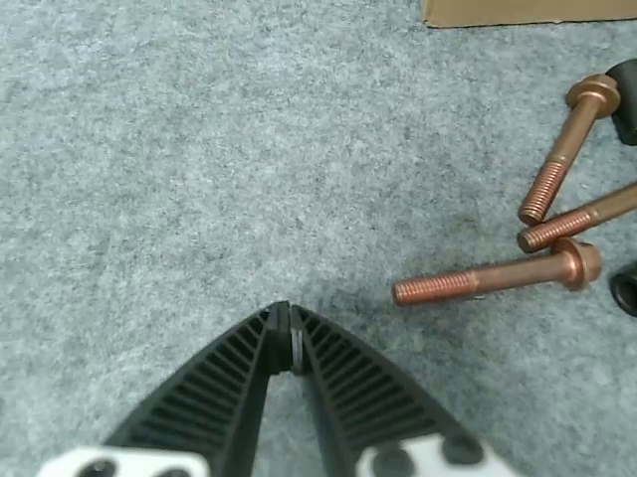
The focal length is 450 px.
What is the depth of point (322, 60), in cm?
21.1
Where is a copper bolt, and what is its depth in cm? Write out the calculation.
Location: (593, 98)
Opposite edges: (519, 211), (608, 77)
Span in the image = √((608 − 519)² + (211 − 77)²) = 161 px
True span ≈ 7.1 cm
Depth = focal length × true span ÷ span in the image = 450 × 7.1 ÷ 161 = 19.8 cm
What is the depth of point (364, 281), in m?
0.17
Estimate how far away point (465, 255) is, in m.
0.18
